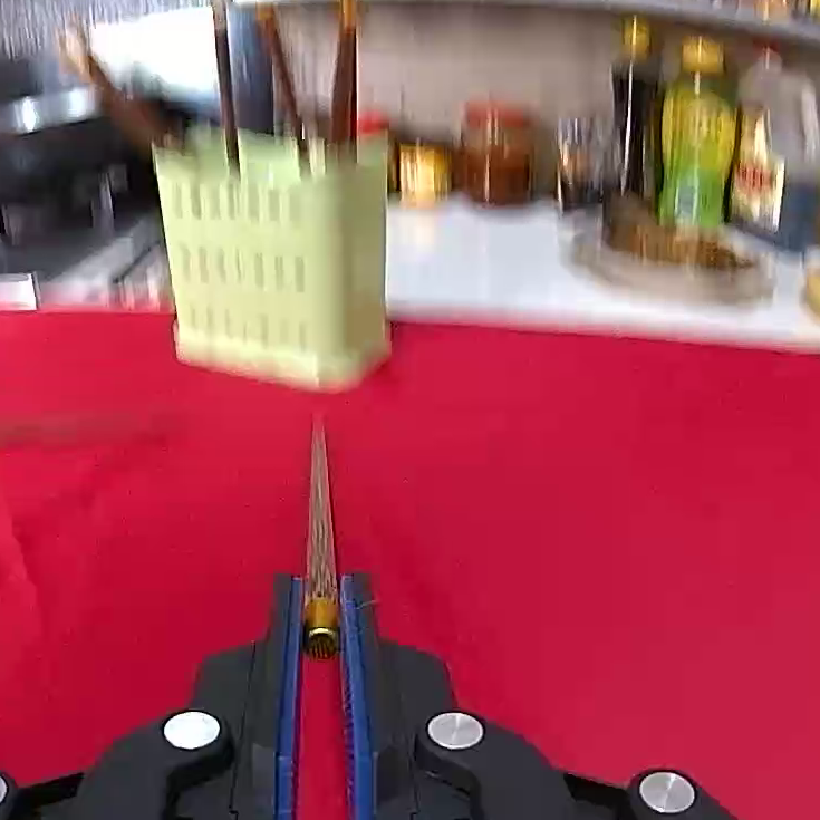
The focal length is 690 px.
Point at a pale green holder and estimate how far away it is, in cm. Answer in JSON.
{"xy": [275, 249], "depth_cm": 39.6}
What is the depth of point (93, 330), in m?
0.51
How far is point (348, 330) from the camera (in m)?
0.42
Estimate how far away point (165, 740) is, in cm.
7.5
